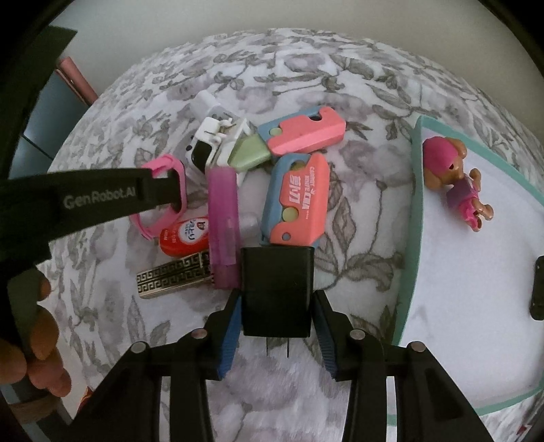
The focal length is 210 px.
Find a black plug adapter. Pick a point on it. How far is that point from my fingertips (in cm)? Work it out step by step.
Where the fingertips would meet: pixel (277, 297), depth ≈ 12.9 cm
Black plug adapter: pixel (276, 273), depth ≈ 10.5 cm
Ahead = object depth − fingertip depth = 10.5 − 12.9 = -2.4 cm
Right of the fingertips ≈ -0.1 cm
Down from the fingertips ≈ -1.9 cm
Straight-line distance = √(ahead² + right² + down²) = √((-2.4)² + (-0.1)² + (-1.9)²) = 3.1 cm
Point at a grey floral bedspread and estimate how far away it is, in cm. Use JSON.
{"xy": [276, 72], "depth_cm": 20.9}
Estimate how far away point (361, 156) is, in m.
0.15
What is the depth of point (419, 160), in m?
0.12
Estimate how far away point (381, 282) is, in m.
0.13
